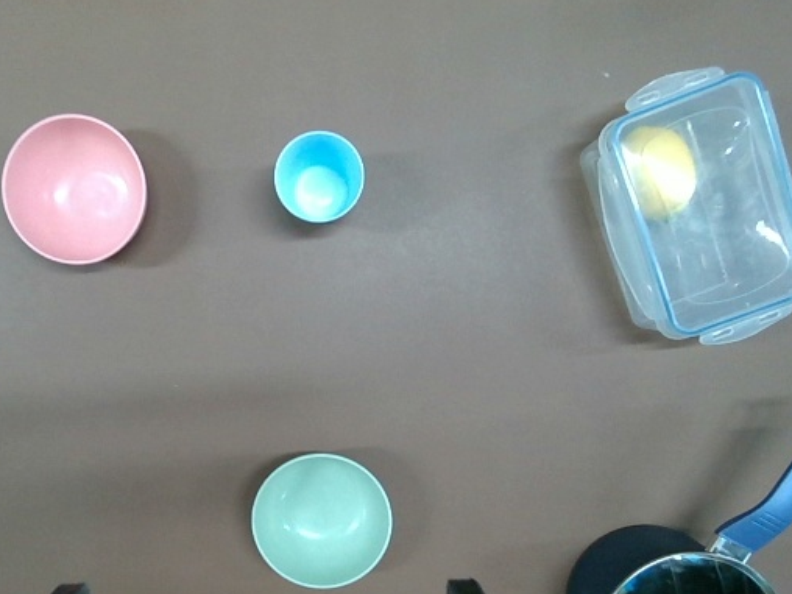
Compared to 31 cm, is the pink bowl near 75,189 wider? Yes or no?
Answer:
no
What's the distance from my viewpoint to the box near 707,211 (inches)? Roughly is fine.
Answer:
21 in
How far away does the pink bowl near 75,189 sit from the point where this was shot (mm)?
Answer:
590 mm
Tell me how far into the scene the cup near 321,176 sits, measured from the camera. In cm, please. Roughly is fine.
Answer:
59 cm
